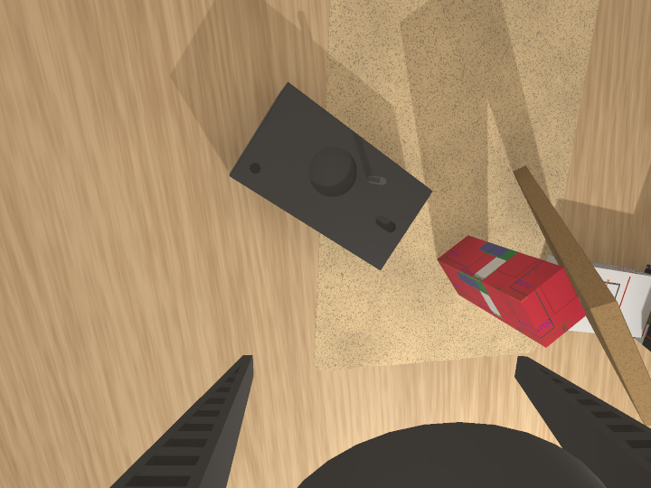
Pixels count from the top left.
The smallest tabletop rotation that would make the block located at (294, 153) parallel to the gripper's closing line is 33 deg.
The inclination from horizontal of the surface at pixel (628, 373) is 32 deg.
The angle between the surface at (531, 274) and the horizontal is 90 deg.
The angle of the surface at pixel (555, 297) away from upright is 90 deg.
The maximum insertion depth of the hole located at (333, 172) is 5 mm.
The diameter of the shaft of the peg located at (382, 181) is 5 mm.
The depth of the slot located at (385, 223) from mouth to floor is 4 mm.
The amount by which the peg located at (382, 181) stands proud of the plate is 25 mm.
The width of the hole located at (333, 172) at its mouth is 37 mm.
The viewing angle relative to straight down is 19 deg.
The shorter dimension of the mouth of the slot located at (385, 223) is 9 mm.
